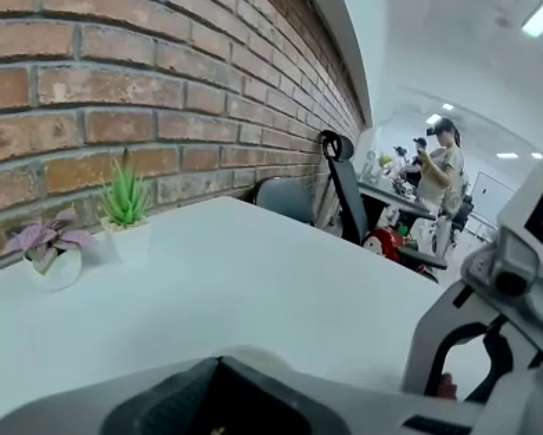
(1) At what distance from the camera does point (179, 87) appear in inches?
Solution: 12.6 in
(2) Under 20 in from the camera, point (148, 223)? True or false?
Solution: true
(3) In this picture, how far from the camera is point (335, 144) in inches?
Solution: 44.5 in
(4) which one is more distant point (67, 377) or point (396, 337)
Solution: point (396, 337)
